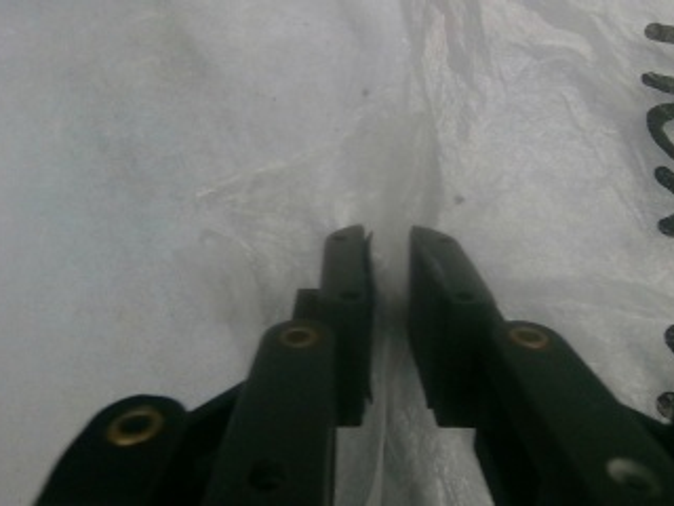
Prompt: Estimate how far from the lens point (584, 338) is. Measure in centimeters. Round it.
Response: About 9 centimeters from the camera.

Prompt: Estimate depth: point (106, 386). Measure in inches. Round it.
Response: Estimated at 4 inches.

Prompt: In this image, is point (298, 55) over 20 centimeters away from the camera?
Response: no

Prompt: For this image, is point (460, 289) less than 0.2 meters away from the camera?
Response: yes

